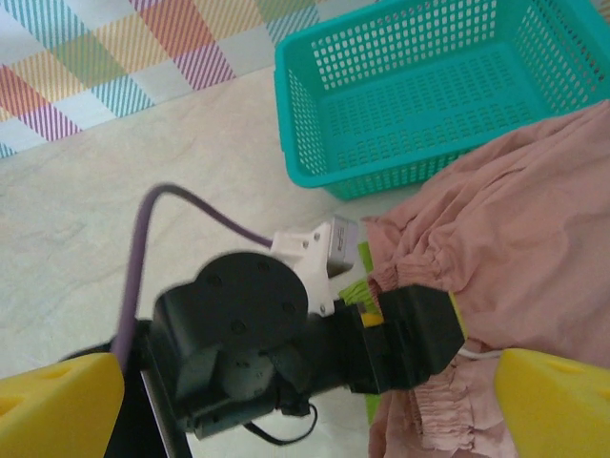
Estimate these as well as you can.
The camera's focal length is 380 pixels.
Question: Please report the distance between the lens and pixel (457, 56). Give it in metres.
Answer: around 0.545 metres

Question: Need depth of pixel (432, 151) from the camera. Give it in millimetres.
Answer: around 379 millimetres

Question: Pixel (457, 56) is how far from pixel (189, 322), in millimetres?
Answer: around 560 millimetres

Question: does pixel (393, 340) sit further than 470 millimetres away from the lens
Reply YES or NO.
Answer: NO

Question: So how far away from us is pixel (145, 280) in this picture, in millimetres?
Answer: around 555 millimetres

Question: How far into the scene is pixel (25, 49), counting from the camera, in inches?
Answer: around 23.8 inches

